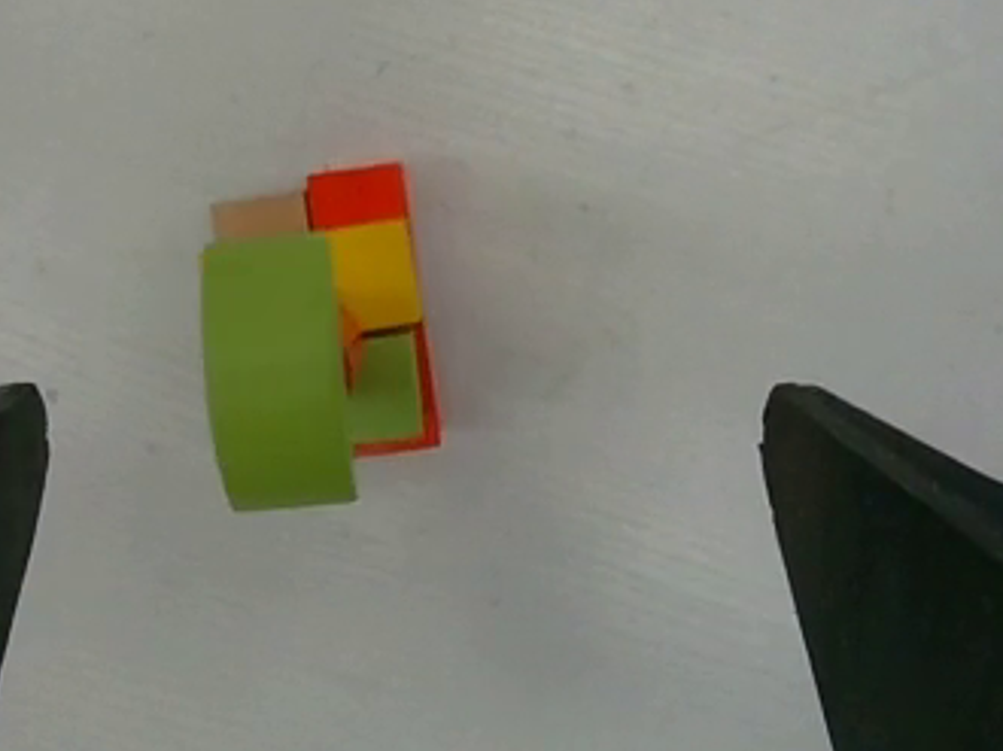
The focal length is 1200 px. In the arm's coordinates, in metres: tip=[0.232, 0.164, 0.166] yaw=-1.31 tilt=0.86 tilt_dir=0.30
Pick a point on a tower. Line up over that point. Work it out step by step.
Tower: pixel (314, 345)
Going straight down, the gripper lands at: (451, 299)
Error right in the image ≈ -0.021 m
Error up in the image ≈ -0.001 m
Image right, in the arm's axes = (cos(yaw), sin(yaw)) = (cos(-1.31), sin(-1.31)) = (0.258, -0.966)
Image up, in the arm's axes = (-sin(yaw), cos(yaw)) = (0.966, 0.258)
Move = error right × image right + error up × image up = -0.021 × (0.258, -0.966) + (-0.001) × (0.966, 0.258) = (-0.006, 0.020) m
Goal = tip + move = (0.232, 0.164) + (-0.006, 0.020) = (0.226, 0.184) m
Distance to move = √((-0.006)² + 0.020²) = 0.021 m
Lined up before the move (within 0.02 m)? 0.021 ≥ 0.02, so no
